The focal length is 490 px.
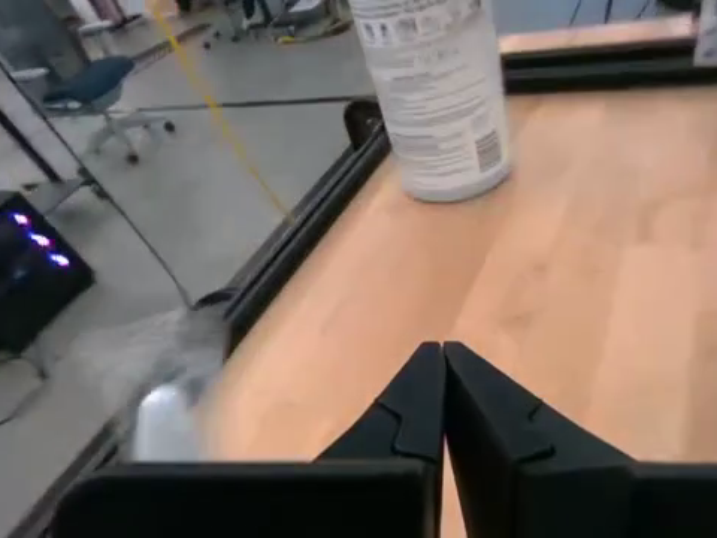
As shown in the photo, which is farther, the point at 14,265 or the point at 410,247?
the point at 14,265

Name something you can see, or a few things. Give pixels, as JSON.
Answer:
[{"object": "frame rail", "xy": [315, 195]}]

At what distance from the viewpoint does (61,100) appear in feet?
9.47

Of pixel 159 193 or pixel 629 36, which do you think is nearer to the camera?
pixel 629 36

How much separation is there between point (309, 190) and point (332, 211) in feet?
5.91

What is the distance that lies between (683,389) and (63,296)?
7.828 ft

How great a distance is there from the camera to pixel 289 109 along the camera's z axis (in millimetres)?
3008

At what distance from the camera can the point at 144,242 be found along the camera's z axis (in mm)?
2359

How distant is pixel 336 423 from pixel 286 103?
3057mm

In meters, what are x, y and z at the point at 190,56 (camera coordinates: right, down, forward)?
(-1.544, -1.968, 4.593)

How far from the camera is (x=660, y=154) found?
1.247ft

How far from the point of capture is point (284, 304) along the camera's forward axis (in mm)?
395

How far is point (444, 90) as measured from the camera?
355 mm

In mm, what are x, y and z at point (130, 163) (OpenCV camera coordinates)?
(-1431, -664, 3160)

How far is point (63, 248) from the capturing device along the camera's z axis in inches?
84.78

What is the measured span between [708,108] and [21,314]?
7.688ft

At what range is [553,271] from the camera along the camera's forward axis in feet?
1.08
